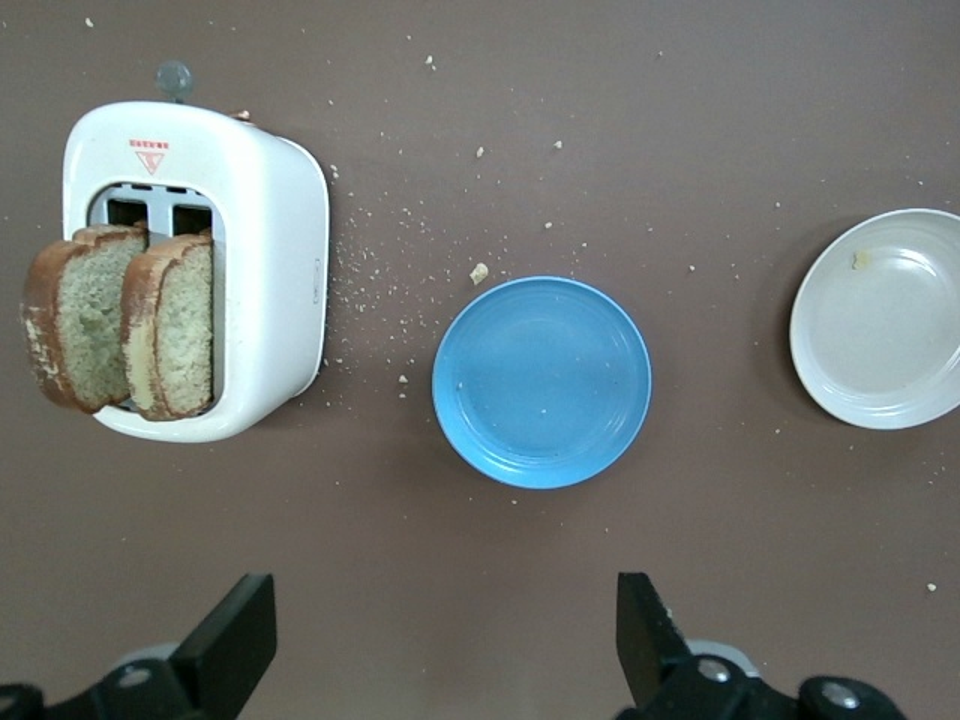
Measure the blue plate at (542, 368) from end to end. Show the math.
Real size ~ 19.6 cm
Edges: (432, 383), (650, 383)
Size in pixels = 650 - 432 = 218 px
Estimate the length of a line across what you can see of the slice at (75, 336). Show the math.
Real size ~ 10.4 cm
Edges: (67, 405), (90, 227)
Size in pixels = sqrt((90 - 67)**2 + (405 - 227)**2) = 179 px
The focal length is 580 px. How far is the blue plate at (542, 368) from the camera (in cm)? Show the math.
Distance from the camera = focal length * real size / size in pixels = 580 * 19.6 / 218 = 52.1 cm
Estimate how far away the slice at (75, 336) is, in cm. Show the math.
Distance from the camera = focal length * real size / size in pixels = 580 * 10.4 / 179 = 33.7 cm
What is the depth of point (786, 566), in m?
0.587
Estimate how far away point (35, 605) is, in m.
0.606
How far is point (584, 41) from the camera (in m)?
0.487
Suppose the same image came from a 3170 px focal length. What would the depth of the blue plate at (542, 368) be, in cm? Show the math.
Distance from the camera = focal length * real size / size in pixels = 3170 * 19.6 / 218 = 285.0 cm
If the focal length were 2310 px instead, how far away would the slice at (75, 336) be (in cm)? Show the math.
Distance from the camera = focal length * real size / size in pixels = 2310 * 10.4 / 179 = 134.2 cm
